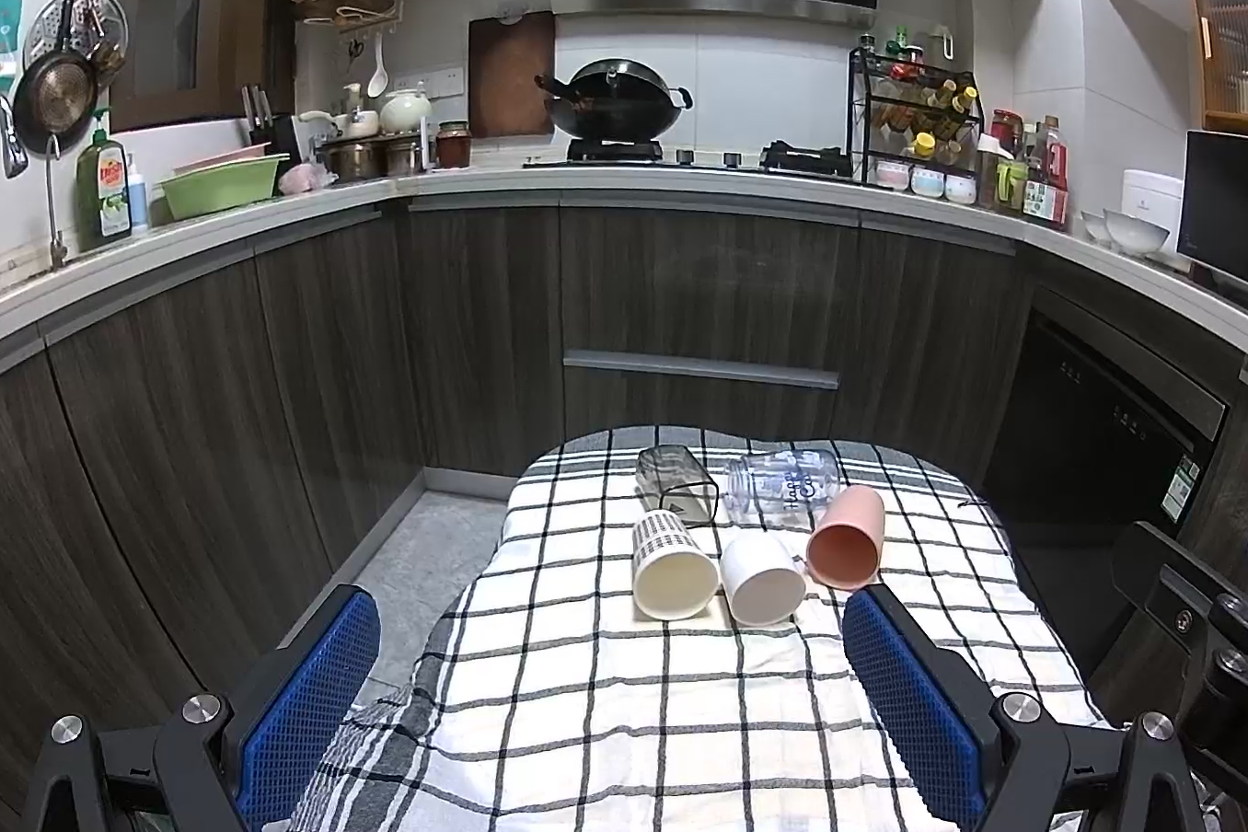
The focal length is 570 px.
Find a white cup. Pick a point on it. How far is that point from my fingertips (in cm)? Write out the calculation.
Where the fingertips would meet: pixel (611, 575), depth ≈ 13.1 cm
White cup: pixel (763, 578), depth ≈ 44.7 cm
Forward = object depth − fingertip depth = 44.7 − 13.1 = 31.6 cm
Right of the fingertips ≈ 12.6 cm
Down from the fingertips ≈ 9.0 cm
Total distance = √(forward² + right² + down²) = √(31.6² + 12.6² + 9.0²) = 35.2 cm
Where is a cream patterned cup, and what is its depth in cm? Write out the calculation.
Position in the image: (671, 569)
Edge pixels: (630, 565), (716, 565)
Size in the image = 716 − 630 = 86 px
True size ≈ 7.2 cm
Depth = focal length × true size ÷ size in the image = 570 × 7.2 ÷ 86 = 47.7 cm
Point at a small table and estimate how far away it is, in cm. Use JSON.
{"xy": [664, 725], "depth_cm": 37.7}
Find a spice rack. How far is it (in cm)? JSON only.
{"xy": [913, 122], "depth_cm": 117.5}
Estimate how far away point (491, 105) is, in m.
1.485
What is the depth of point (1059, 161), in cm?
82.0
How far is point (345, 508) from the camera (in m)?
1.092
